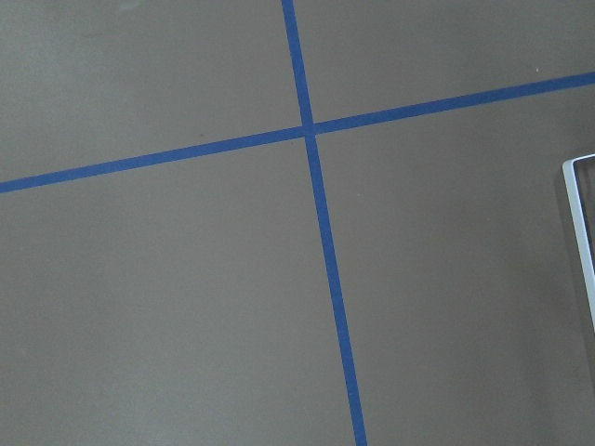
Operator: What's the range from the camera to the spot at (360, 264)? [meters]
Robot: approximately 0.384 m
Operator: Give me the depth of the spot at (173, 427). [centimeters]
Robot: approximately 40.4 cm
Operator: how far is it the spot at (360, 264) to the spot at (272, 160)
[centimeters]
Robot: approximately 12.2 cm
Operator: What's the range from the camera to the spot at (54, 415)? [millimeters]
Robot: approximately 415 mm
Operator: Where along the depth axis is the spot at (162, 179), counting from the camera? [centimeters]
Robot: approximately 39.9 cm
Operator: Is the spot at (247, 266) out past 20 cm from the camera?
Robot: yes
